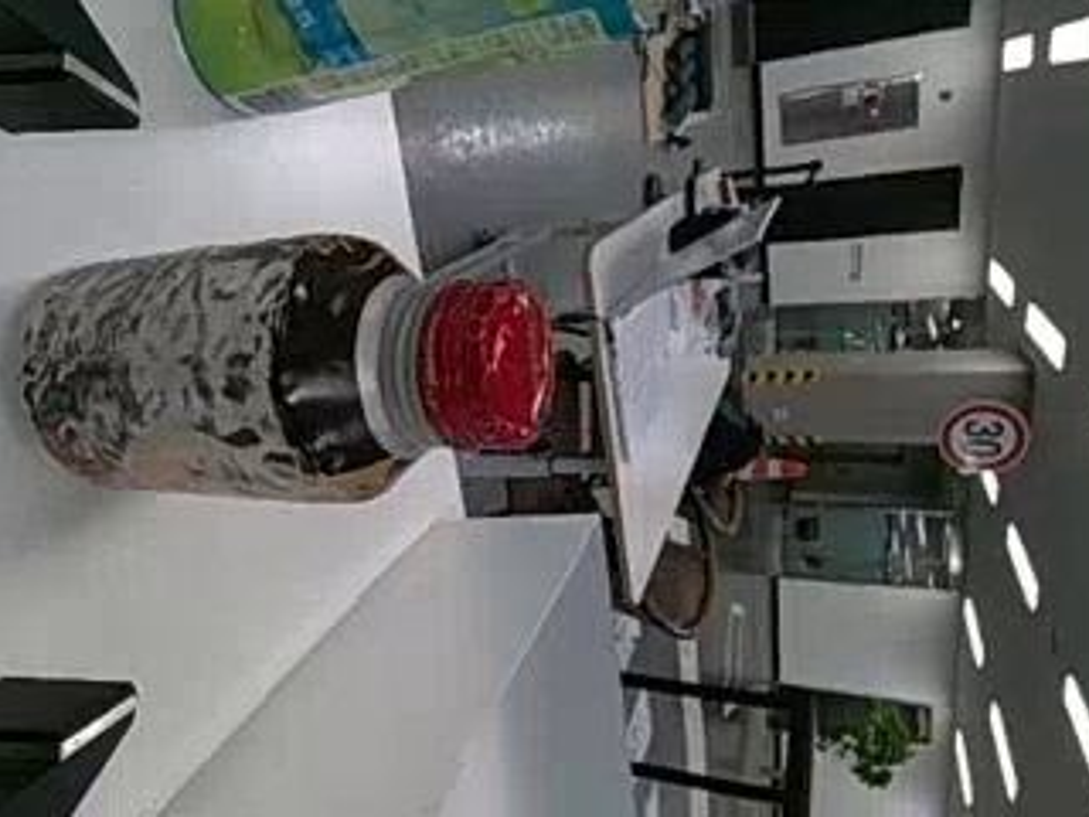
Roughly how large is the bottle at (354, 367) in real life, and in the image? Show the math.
Physical size ≈ 13.0 cm
Endpoints: (22, 367), (553, 367)
Size in pixels = 553 - 22 = 531 px
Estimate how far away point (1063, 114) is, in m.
6.169
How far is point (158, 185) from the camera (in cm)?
23.2
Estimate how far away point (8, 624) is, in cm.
18.9
